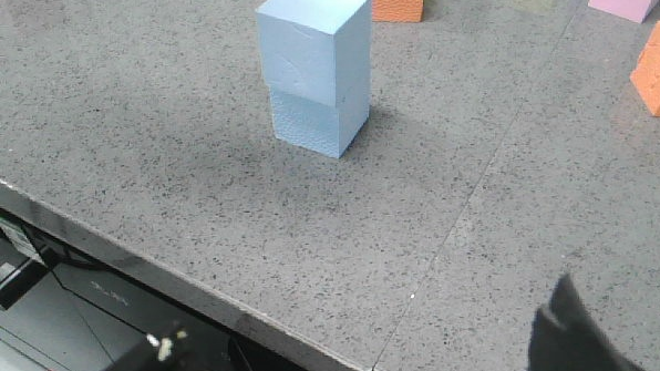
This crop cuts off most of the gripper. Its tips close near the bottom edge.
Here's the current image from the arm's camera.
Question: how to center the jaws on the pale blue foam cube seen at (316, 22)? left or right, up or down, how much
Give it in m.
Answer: 0.028 m to the left and 0.058 m up should do it.

